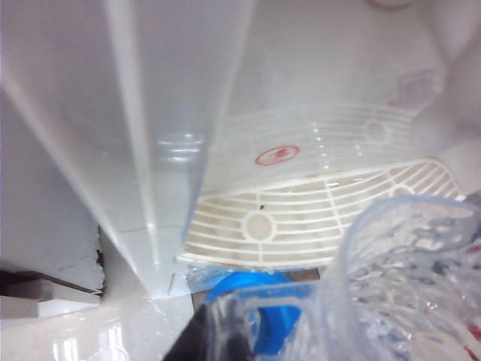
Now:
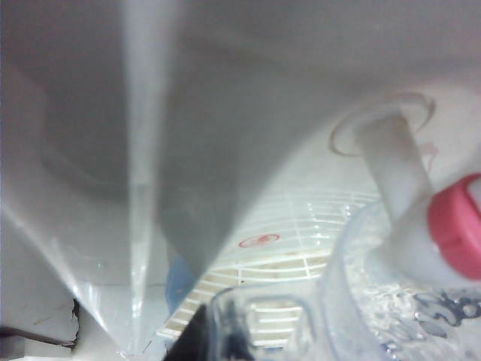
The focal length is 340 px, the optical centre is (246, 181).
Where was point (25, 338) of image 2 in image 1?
[52, 282]
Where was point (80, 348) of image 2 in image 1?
[109, 295]
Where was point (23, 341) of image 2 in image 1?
[50, 285]
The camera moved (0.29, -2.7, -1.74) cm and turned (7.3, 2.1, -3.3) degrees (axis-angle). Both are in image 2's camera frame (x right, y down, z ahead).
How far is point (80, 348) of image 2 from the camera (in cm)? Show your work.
Same point in image 1: (109, 295)
Lens distortion: small
Corrected for the turn = (109, 295) rotated by (-7.3, -2.1, 3.3) degrees = (79, 339)
Shift in y = 339 − 348 = -9 px, too small to triangulate
Depth ≈ 66.3 cm
